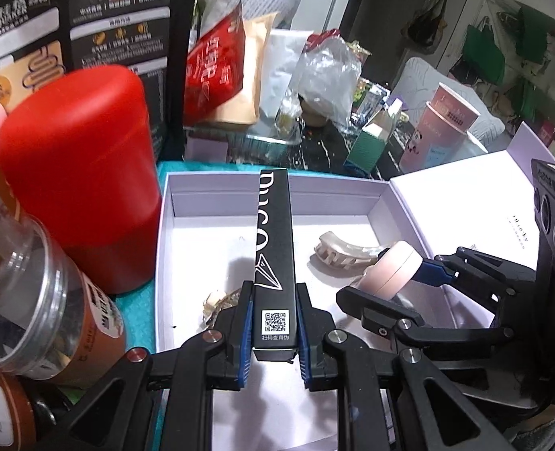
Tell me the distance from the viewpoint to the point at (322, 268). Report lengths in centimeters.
22.6 centimeters

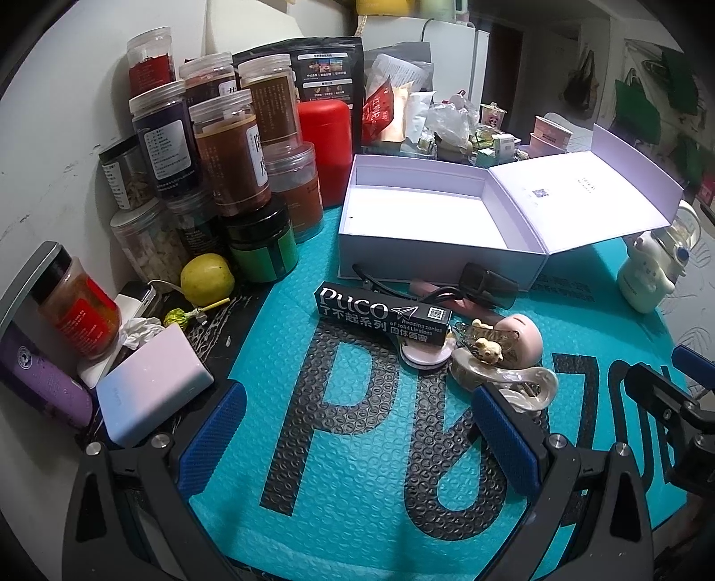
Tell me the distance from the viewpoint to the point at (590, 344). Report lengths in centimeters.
22.6 centimeters

